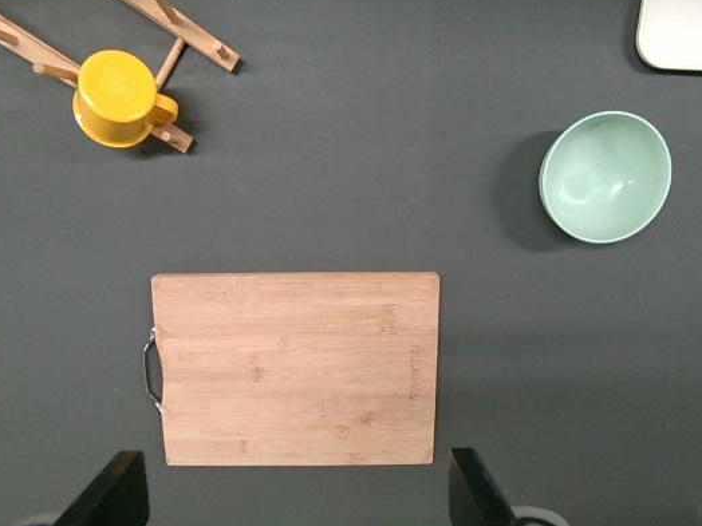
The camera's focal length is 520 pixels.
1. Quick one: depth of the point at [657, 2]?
I'd estimate 0.575 m.
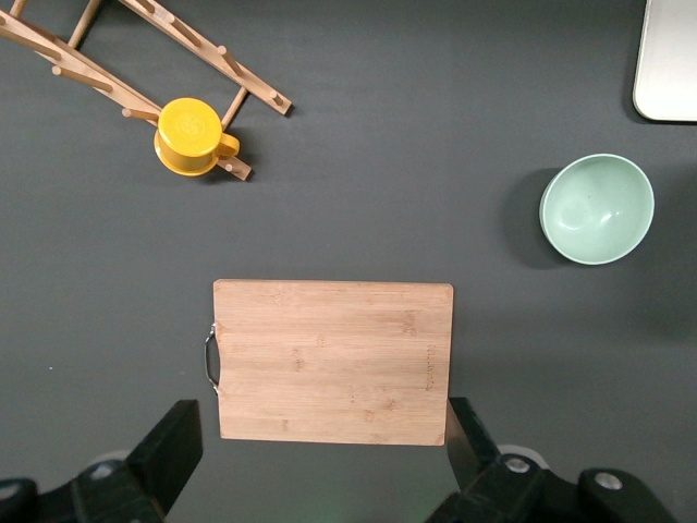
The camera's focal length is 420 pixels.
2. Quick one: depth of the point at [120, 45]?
I'd estimate 0.548 m.
